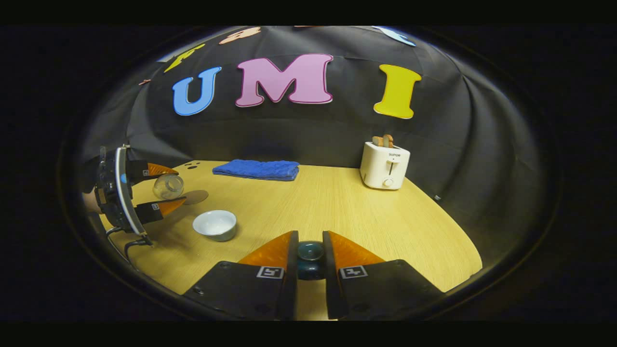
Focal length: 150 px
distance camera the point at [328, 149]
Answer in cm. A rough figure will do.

It's about 57cm away.

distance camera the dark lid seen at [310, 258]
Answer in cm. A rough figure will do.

It's about 11cm away.

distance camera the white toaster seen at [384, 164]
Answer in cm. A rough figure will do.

It's about 38cm away.

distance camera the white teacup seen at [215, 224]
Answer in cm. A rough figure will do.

It's about 23cm away.

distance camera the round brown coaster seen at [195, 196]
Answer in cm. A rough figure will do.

It's about 34cm away.

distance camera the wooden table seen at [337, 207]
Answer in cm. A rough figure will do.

It's about 34cm away.

